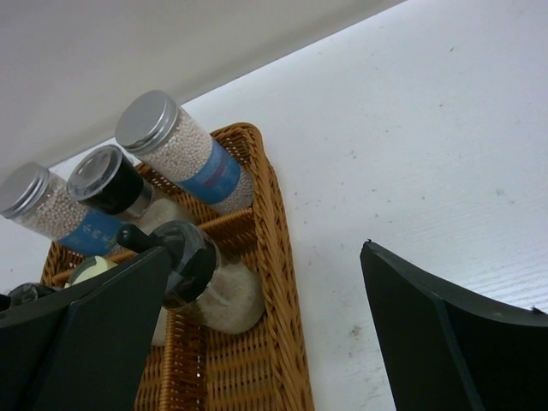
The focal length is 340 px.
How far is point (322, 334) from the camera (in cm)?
28.6
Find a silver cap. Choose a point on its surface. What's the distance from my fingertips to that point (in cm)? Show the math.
Where the fingertips would meet: at (264, 252), depth ≈ 14.9 cm
Silver cap: at (147, 122), depth ≈ 27.3 cm
Forward = object depth − fingertip depth = 27.3 − 14.9 = 12.4 cm
Right of the fingertips ≈ -9.9 cm
Down from the fingertips ≈ -9.0 cm
Total distance = √(forward² + right² + down²) = √(12.4² + (-9.9)² + (-9.0)²) = 18.2 cm
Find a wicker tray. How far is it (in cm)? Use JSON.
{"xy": [206, 368], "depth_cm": 30.4}
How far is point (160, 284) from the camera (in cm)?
13.8
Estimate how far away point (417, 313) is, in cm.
9.1
